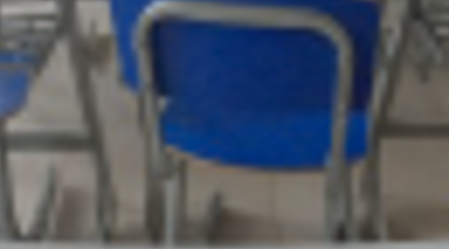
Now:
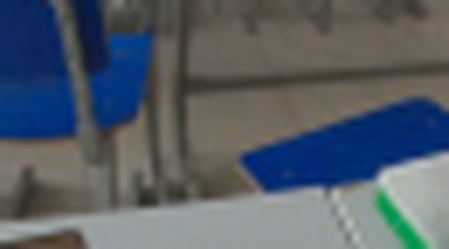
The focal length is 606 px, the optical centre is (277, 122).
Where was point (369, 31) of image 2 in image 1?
out of view
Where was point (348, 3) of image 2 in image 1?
out of view
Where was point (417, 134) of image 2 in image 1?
out of view
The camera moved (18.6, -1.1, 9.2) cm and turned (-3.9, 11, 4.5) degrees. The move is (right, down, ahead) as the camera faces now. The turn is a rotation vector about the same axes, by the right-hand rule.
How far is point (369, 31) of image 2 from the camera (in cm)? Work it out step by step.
Match in image 1: out of view, so can't triangulate
Depth by eye: about 228.6 cm
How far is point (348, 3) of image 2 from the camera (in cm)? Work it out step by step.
Match in image 1: out of view, so can't triangulate
Depth by eye: about 247.5 cm
